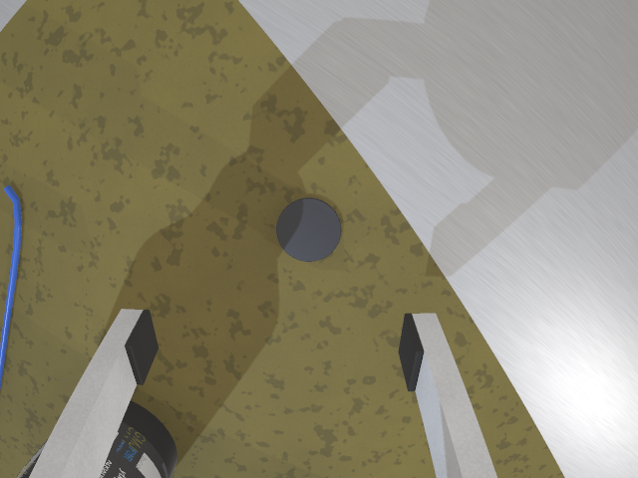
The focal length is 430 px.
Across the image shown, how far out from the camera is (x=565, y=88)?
13.3 centimetres

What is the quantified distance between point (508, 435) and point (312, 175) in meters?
0.14

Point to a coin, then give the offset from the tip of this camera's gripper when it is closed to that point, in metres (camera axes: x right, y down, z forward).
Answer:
[308, 229], offset (0.010, -0.032, 0.018)

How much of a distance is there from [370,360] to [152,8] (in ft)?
0.51

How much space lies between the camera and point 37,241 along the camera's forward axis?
15.2 cm

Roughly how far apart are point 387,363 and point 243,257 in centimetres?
6.8

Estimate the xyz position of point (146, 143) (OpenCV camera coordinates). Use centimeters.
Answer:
(-6.2, -3.4, 14.2)

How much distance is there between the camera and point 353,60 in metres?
0.13

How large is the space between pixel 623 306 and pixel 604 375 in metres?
0.04

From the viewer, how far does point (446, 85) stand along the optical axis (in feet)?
0.44

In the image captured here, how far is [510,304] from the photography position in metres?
0.15

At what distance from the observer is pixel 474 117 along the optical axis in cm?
13.7

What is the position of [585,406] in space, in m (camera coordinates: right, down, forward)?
(0.126, 0.079, 0.165)

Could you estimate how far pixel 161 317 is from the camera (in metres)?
0.16

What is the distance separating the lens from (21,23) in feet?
0.43
